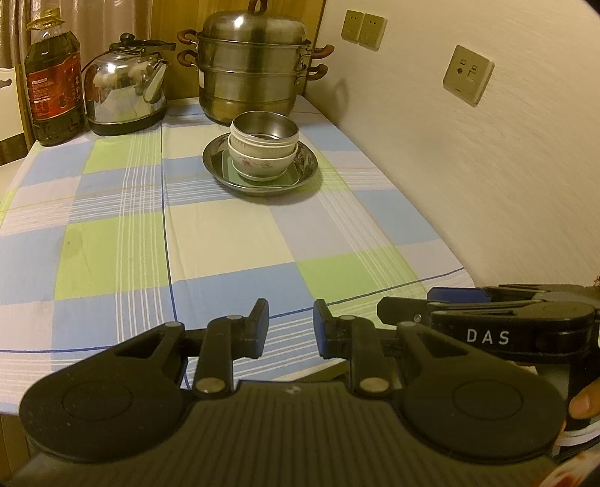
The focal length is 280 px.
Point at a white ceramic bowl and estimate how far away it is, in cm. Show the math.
Pixel: (259, 163)
Edges: (229, 154), (288, 166)
Size in pixels = √((288 − 229)² + (166 − 154)²) = 60 px
Actual size ≈ 10.1 cm
Distance = focal length × actual size ÷ size in pixels = 280 × 10.1 ÷ 60 = 47.1 cm
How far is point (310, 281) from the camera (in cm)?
37.5
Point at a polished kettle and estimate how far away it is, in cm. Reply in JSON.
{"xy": [125, 90], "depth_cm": 50.1}
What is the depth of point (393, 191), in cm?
56.6
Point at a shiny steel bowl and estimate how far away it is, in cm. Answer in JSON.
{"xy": [264, 126], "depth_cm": 49.1}
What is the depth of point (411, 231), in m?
0.49
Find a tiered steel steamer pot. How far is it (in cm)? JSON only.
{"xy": [252, 71], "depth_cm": 53.3}
